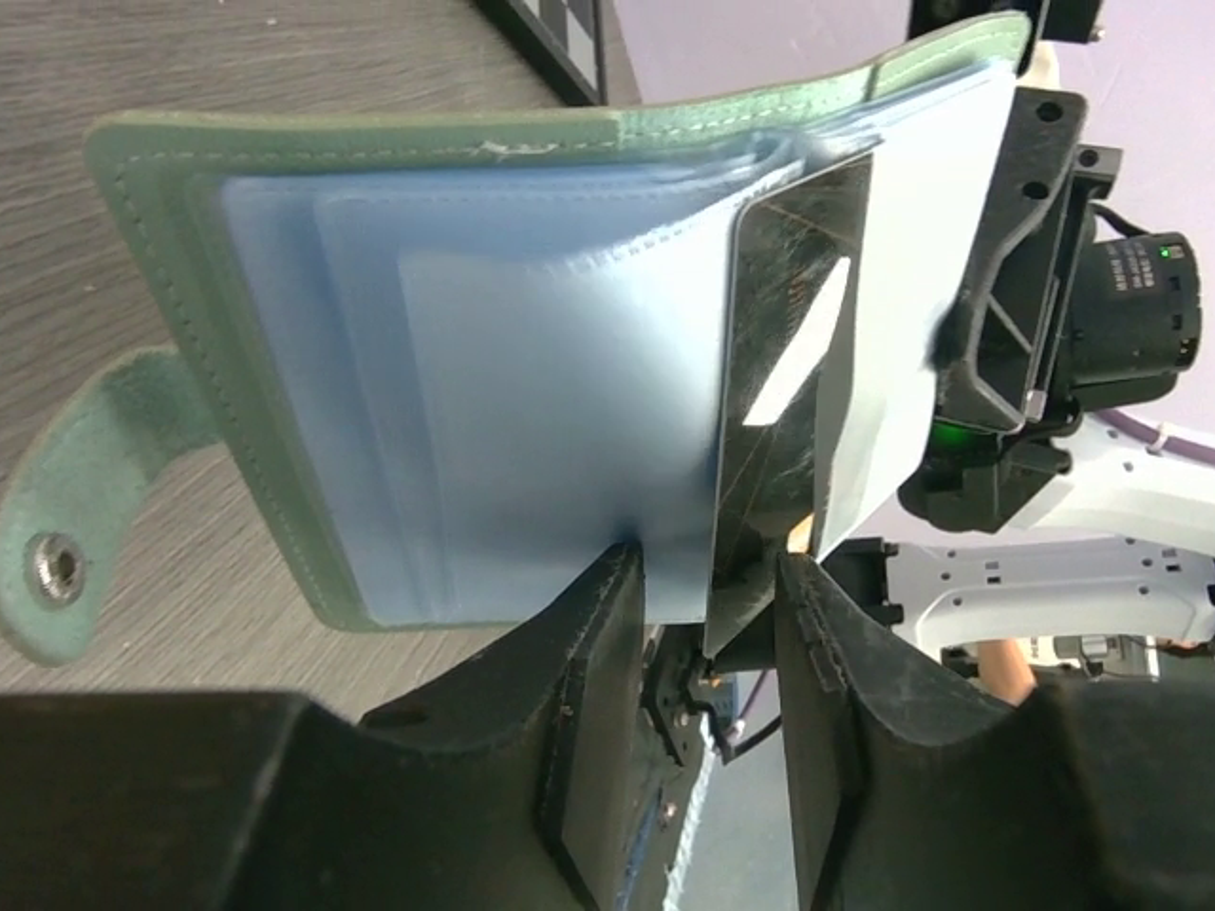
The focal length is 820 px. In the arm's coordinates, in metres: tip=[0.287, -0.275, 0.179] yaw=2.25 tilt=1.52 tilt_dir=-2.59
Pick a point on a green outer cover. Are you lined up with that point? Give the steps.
Green outer cover: pixel (164, 156)
Spot straight below the gripper: (74, 661)
Gap right in the picture ~ -0.094 m (as if seen from straight overhead; perspective puts the point's pixel right of the landing spot)
Gap up in the picture ~ 0.011 m
Picture right, in the arm's axes = (cos(yaw), sin(yaw)) = (cos(2.25), sin(2.25)) = (-0.628, 0.778)
Picture up, in the arm's axes = (-sin(yaw), cos(yaw)) = (-0.778, -0.628)
Move = gap right * picture right + gap up * picture up = -0.094 * (-0.628, 0.778) + 0.011 * (-0.778, -0.628) = (0.050, -0.080) m
New position = tip + move = (0.287, -0.275) + (0.050, -0.080) = (0.337, -0.355) m
Distance to move = sqrt(0.050**2 + (-0.080)**2) = 0.094 m
Lined up (within 0.02 m)? 0.094 >= 0.02, so no
